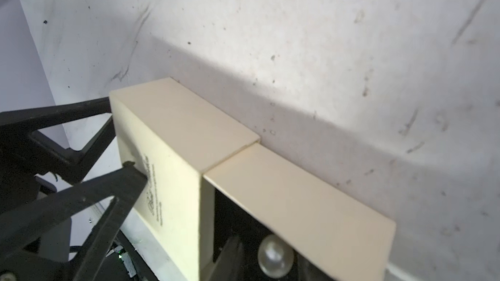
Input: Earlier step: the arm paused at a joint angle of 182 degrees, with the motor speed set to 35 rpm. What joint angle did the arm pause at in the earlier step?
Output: The arm paused at a joint angle of 182 degrees.
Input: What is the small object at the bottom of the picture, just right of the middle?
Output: A shiny, rounded, translucent whitish object
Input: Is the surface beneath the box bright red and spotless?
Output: No, the surface is whitish and has dark marks and scratches on it.
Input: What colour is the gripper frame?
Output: Black
